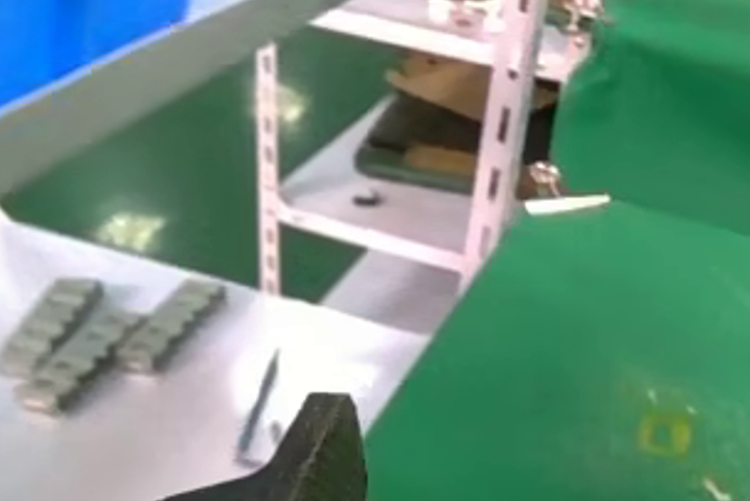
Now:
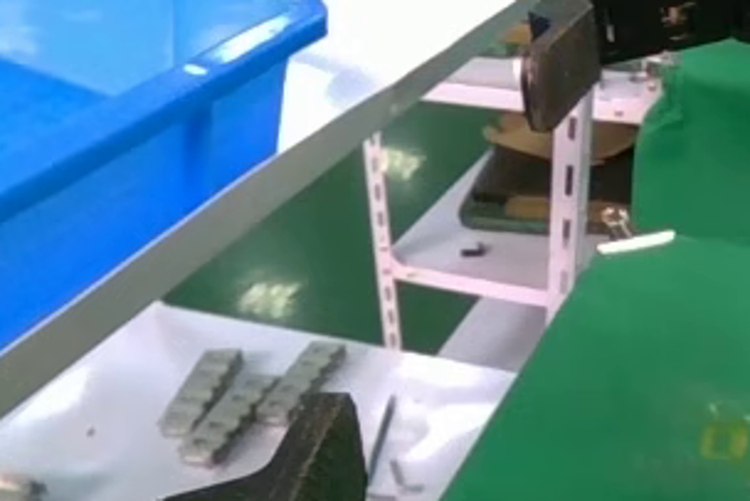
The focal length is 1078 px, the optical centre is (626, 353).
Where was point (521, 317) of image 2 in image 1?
[414, 276]
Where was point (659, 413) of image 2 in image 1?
[592, 395]
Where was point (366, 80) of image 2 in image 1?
out of view
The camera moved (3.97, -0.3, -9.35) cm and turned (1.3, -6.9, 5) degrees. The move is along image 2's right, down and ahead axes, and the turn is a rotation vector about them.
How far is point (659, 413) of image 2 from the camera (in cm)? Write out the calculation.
Same point in image 1: (592, 395)
Lens distortion: small
Without the rotation = (592, 395) rotated by (-1.3, 6.9, -5) degrees = (727, 417)
Parallax in x = 727 − 659 = 68 px
Pixels from centre = 727 − 626 = 101 px
Depth = (focal length × move right − pixels from centre × move ahead) ÷ parallax = (1078 × 3.97 − 101 × (-9.35)) ÷ 68 = (4279.66 − (-944.35)) ÷ 68 = 5224.01 ÷ 68 = 76.8 cm
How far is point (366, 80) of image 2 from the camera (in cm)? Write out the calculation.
Same point in image 1: out of view, so can't triangulate
Depth ≈ 54.3 cm
